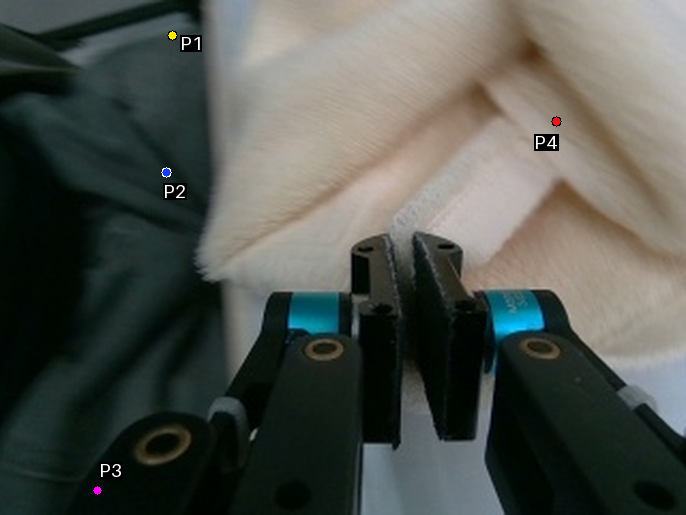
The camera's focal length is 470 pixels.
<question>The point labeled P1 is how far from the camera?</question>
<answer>It's 32.4 cm away.</answer>
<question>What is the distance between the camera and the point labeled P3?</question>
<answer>Close to 4.9 cm.</answer>
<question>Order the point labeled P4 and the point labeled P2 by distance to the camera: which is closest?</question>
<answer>The point labeled P4 is closest.</answer>
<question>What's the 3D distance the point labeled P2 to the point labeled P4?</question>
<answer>Around 22.9 cm, point to point.</answer>
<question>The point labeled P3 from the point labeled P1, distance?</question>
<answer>~34.1 cm</answer>
